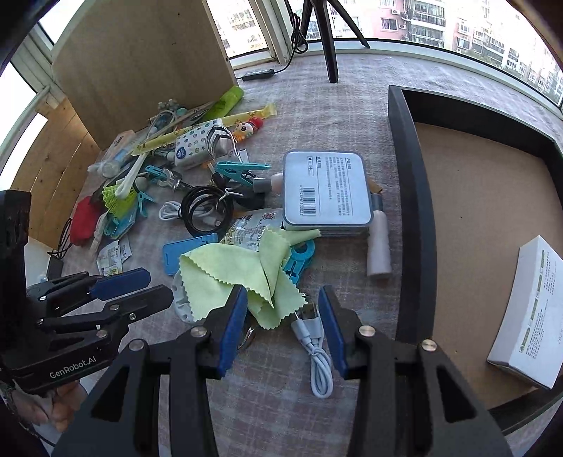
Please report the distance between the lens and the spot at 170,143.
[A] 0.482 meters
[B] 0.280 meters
[B] 0.280 meters
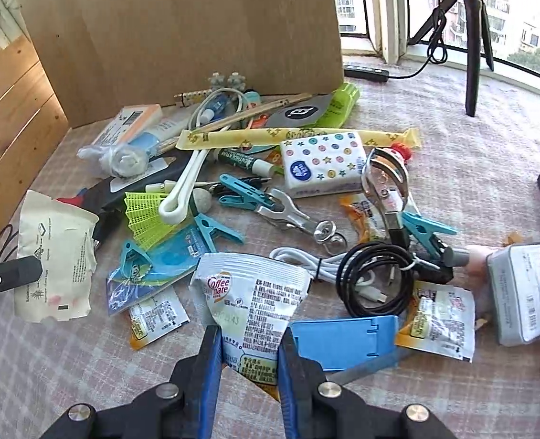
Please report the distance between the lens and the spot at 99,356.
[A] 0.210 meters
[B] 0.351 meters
[A] 0.210 meters
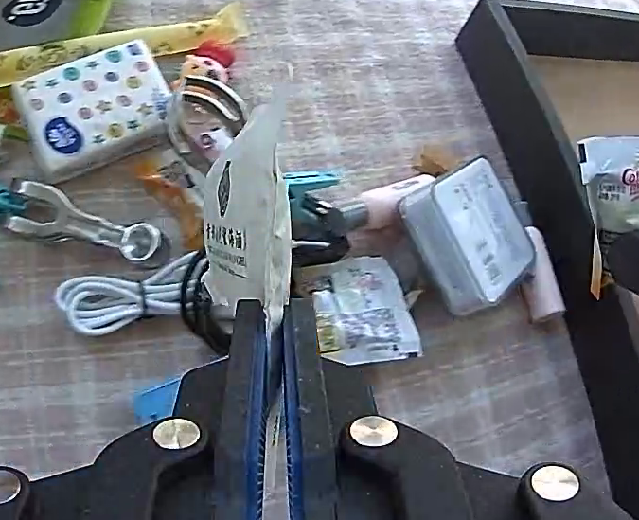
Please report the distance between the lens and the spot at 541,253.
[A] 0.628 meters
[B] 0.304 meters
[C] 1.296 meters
[B] 0.304 meters
